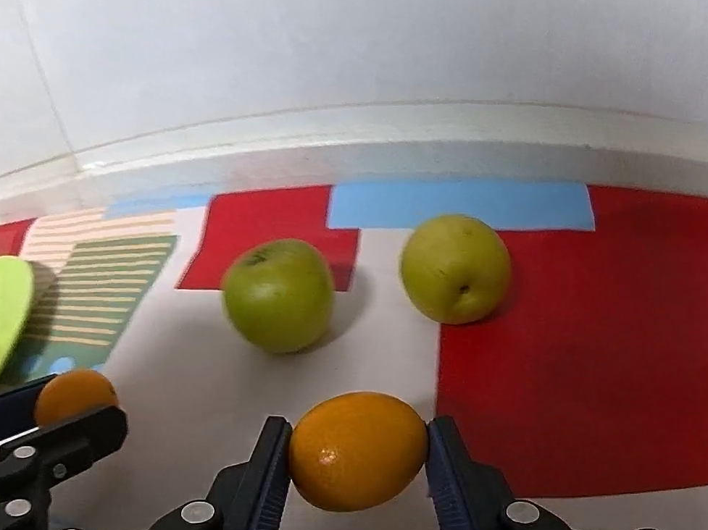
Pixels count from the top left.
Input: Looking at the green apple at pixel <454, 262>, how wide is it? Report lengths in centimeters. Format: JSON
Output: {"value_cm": 4.7}
